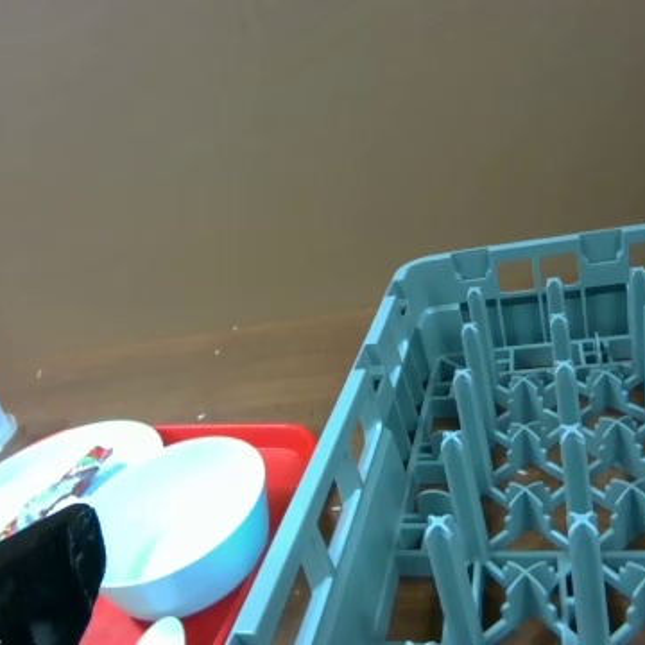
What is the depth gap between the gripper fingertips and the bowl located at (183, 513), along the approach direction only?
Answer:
22.6 centimetres from the fingertips.
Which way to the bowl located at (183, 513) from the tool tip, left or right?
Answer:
Should be left.
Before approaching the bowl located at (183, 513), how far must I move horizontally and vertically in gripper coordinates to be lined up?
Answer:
Move the gripper 13.2 centimetres to the left and 20.4 centimetres down.
